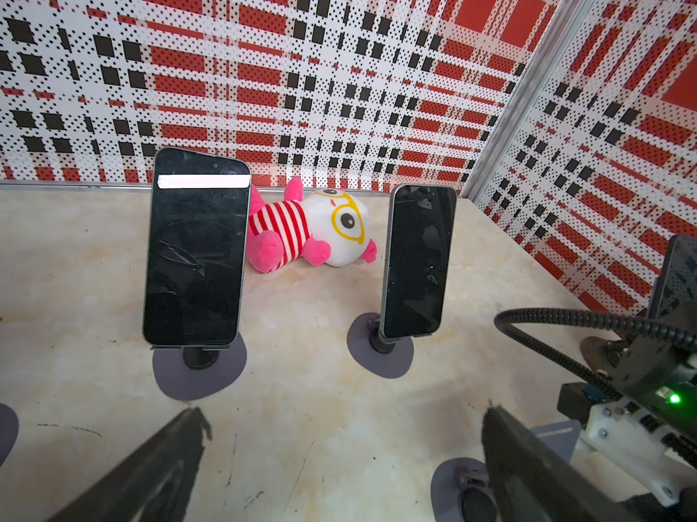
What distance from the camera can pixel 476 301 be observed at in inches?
18.42

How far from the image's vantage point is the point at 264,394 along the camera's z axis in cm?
28.5

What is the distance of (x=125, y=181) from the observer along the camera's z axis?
1.608 feet

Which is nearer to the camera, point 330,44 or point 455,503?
point 455,503

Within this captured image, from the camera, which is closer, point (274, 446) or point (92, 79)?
point (274, 446)

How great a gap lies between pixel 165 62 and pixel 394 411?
1.724 feet

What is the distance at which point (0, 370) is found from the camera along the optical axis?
24.2 cm

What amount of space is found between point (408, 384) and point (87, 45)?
0.56 metres

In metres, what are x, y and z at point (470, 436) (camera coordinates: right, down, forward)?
(0.125, 0.170, 0.309)

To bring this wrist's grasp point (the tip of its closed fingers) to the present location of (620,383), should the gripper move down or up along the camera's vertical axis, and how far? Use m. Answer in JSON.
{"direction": "down", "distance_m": 0.025}

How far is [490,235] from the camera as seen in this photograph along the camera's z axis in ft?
2.10

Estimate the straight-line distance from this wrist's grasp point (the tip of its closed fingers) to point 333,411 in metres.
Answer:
0.21

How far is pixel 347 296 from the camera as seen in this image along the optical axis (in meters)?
0.41

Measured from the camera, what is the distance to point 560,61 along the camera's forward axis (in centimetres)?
60.6

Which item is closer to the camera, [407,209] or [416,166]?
[407,209]

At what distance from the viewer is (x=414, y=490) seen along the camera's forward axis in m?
0.26

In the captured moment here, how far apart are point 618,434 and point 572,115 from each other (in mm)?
598

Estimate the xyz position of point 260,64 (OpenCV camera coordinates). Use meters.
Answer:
(-0.139, -0.291, 0.459)

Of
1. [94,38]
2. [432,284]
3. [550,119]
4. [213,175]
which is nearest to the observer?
[213,175]

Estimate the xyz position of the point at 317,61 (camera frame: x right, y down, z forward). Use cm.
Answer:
(-5.2, -31.3, 48.8)

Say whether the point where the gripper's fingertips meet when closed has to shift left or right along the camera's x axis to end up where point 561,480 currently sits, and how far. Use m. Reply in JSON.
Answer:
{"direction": "right", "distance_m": 0.049}

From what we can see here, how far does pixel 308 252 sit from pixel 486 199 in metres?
0.59

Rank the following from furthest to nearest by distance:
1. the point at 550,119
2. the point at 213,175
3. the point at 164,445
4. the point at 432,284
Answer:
1. the point at 550,119
2. the point at 432,284
3. the point at 213,175
4. the point at 164,445

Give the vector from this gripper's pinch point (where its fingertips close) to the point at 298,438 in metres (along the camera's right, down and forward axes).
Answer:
(-0.043, 0.100, 0.171)

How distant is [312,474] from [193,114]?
19.76 inches

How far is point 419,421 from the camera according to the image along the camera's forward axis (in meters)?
0.31
